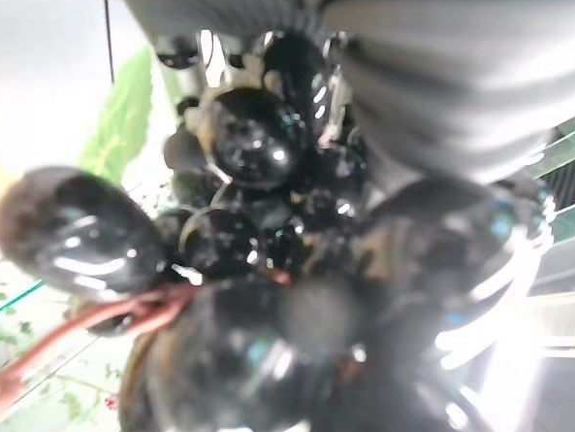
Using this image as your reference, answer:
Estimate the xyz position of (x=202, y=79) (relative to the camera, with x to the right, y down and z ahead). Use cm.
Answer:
(-4.0, -6.4, 14.5)

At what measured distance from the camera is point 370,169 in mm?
94

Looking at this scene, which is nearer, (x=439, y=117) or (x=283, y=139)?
(x=439, y=117)

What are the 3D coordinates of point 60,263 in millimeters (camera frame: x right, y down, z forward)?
(-50, 11, 67)

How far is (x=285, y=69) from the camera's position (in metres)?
0.109

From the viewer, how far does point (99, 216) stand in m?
0.071

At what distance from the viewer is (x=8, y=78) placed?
339mm

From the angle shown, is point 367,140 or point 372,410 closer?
point 372,410

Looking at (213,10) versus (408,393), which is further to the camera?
(213,10)

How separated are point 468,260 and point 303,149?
0.195 feet

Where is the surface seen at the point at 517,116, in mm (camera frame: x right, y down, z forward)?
(46, -20, 62)

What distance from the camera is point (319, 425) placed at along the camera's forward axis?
0.218ft

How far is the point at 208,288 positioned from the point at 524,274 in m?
0.077

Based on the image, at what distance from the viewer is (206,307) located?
0.247 ft

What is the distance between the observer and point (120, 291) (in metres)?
0.077

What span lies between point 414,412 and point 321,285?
3.2 cm

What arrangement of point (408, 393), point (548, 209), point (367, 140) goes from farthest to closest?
point (548, 209)
point (367, 140)
point (408, 393)

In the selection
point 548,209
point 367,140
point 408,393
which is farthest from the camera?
point 548,209

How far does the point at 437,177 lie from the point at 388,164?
14mm

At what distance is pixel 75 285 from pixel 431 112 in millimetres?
90

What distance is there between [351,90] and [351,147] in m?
0.041

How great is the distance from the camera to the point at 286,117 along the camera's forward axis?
0.097 metres

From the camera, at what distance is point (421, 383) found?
0.059 meters
